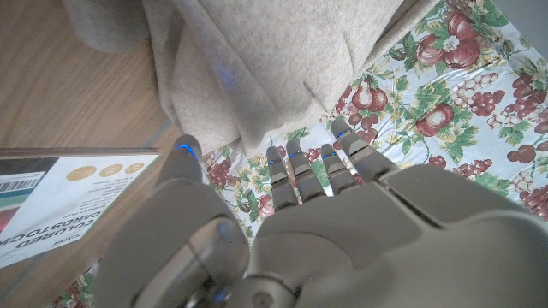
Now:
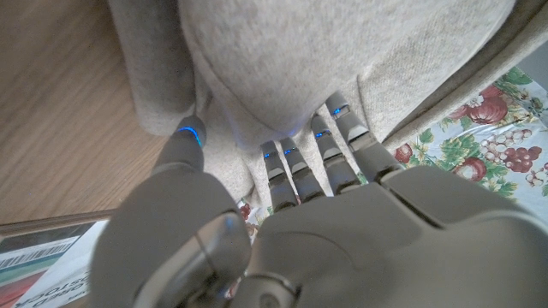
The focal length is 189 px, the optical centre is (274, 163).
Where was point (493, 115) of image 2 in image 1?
[466, 59]
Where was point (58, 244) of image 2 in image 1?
[22, 178]
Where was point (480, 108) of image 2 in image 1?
[455, 52]
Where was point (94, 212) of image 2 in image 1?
[56, 148]
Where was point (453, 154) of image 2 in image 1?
[425, 101]
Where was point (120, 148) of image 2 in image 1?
[65, 70]
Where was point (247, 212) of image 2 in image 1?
[228, 165]
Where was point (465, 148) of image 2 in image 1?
[437, 94]
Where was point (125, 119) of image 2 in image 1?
[61, 31]
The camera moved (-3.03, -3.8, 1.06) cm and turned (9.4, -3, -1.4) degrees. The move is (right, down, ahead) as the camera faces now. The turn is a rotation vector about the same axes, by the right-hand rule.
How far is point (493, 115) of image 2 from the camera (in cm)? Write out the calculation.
In image 1: (466, 59)
Lens distortion: small, but non-square pixels can throw off triangulation
Depth ≈ 45.1 cm
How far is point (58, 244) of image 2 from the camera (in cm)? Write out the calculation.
In image 1: (22, 178)
Lens distortion: small, but non-square pixels can throw off triangulation
Depth ≈ 20.8 cm
